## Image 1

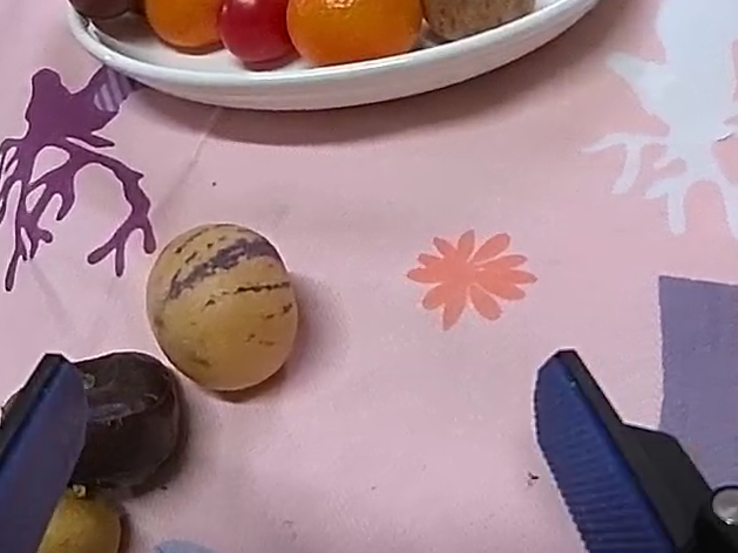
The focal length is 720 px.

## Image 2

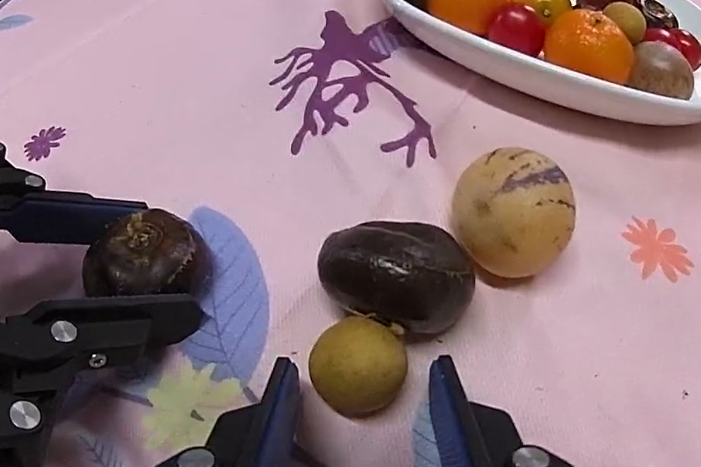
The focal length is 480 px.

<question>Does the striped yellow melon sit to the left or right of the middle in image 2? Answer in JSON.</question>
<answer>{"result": "right"}</answer>
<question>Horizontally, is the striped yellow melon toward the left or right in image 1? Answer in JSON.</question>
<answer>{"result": "left"}</answer>
